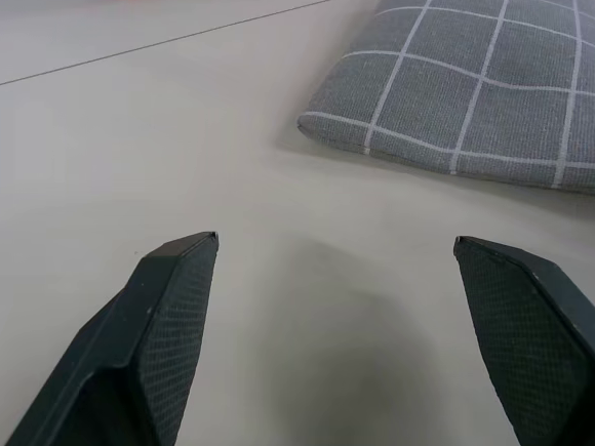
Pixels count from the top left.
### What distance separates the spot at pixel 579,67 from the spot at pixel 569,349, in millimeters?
approximately 155 millimeters

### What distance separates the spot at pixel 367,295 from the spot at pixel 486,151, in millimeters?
approximately 78 millimeters

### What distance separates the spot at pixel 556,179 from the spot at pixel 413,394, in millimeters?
approximately 96 millimeters

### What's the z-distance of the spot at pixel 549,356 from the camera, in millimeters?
approximately 64 millimeters

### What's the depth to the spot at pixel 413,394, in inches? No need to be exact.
approximately 4 inches

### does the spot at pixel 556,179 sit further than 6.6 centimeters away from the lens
yes

